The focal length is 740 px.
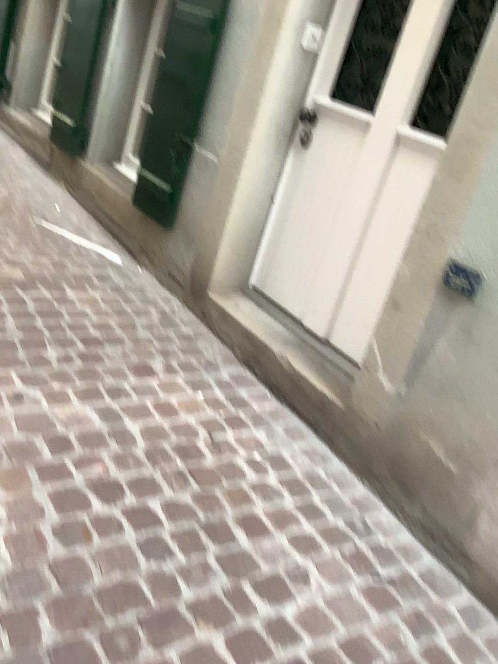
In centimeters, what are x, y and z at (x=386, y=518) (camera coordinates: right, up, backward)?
(41, -56, -224)

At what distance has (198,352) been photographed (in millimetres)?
2834

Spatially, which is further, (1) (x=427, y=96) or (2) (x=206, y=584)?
(1) (x=427, y=96)

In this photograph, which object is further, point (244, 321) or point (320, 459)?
point (244, 321)

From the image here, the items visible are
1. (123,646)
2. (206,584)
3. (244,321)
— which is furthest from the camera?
(244,321)

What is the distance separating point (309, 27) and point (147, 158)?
3.16 ft

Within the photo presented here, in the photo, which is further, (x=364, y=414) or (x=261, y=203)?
(x=261, y=203)

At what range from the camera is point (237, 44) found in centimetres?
285

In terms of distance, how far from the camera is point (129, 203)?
3650mm

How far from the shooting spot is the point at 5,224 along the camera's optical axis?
335 centimetres

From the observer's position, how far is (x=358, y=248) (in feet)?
8.83

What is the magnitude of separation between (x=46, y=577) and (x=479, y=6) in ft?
6.30

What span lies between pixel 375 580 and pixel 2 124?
3685 millimetres

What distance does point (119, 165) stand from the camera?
12.9 ft

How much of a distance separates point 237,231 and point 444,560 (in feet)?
4.94

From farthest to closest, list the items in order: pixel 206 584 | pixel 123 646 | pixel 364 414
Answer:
pixel 364 414, pixel 206 584, pixel 123 646

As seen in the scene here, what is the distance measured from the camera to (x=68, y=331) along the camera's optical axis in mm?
2646

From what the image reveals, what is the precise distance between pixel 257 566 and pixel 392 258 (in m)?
1.16

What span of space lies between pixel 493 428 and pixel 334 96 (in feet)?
4.73

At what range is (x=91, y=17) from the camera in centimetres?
395

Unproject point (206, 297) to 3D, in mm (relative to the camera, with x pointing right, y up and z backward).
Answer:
(-179, 146, -3085)

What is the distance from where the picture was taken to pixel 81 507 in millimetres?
1862

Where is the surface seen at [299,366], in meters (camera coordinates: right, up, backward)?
(0.18, -0.12, -2.68)
